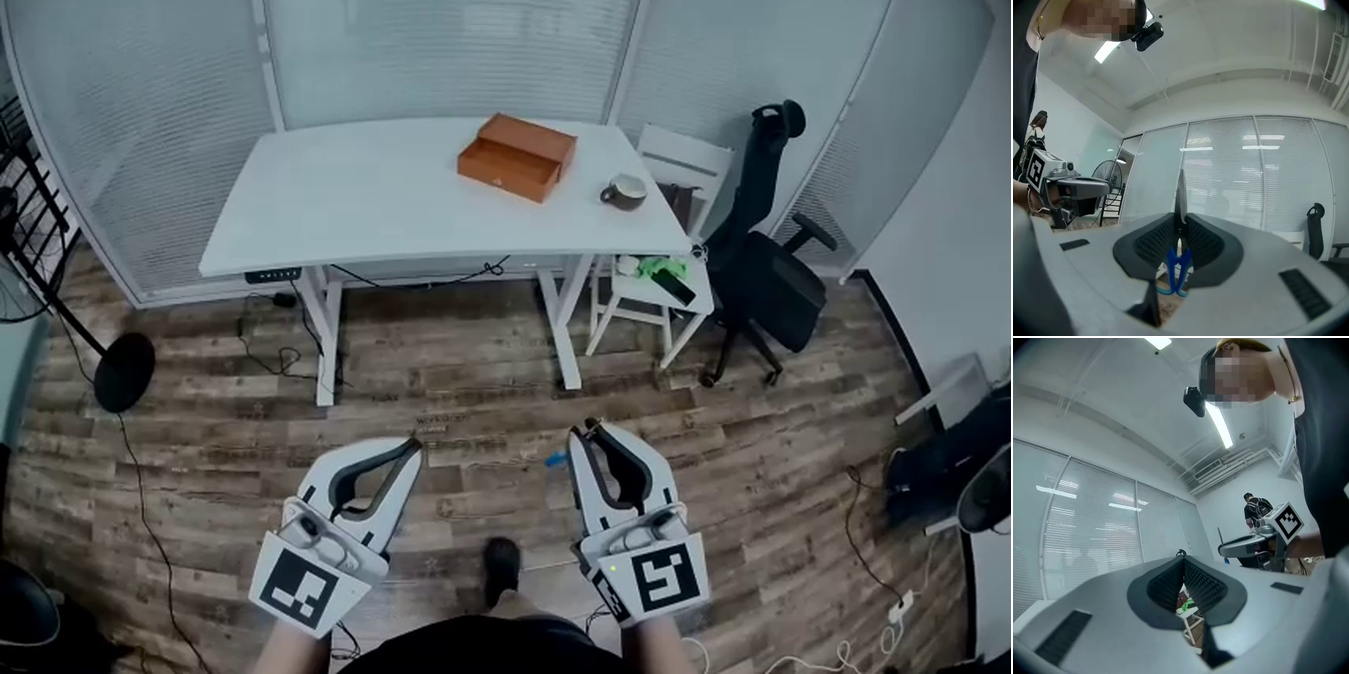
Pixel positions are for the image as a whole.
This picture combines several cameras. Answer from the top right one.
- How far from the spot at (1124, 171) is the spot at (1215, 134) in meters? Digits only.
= 2.19
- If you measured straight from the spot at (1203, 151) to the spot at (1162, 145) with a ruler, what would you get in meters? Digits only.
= 0.73
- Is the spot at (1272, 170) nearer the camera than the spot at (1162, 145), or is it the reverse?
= spot at (1272, 170)
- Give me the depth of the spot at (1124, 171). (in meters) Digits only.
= 2.26
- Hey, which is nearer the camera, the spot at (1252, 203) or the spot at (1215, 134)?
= spot at (1252, 203)
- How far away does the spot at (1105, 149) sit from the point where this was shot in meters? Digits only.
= 1.99
